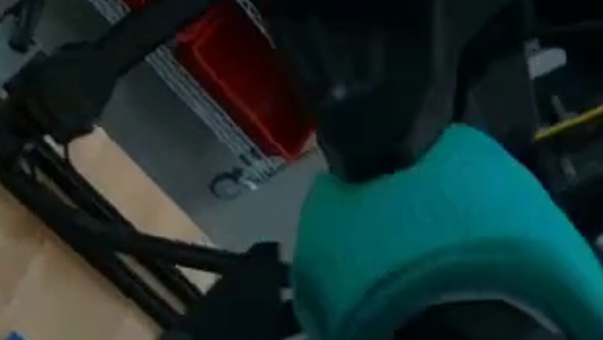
I want the one farther from the camera, pixel (96, 69) or pixel (262, 202).
(1) pixel (262, 202)
(2) pixel (96, 69)
Answer: (1) pixel (262, 202)
Give the depth of pixel (442, 108) relative to the camera.
(1) 2.7 centimetres
(2) 4.6 centimetres
(3) 13.1 centimetres
(4) 7.7 centimetres
Answer: (3) 13.1 centimetres
i need the depth for pixel (430, 169)
(1) 1.2 centimetres
(2) 11.1 centimetres
(3) 5.2 centimetres
(4) 2.5 centimetres
Answer: (2) 11.1 centimetres
Distance from pixel (121, 2) to pixel (442, 108)?
(1) 698.8 centimetres
(2) 367.9 centimetres
(3) 102.0 centimetres
(4) 193.7 centimetres
Answer: (4) 193.7 centimetres
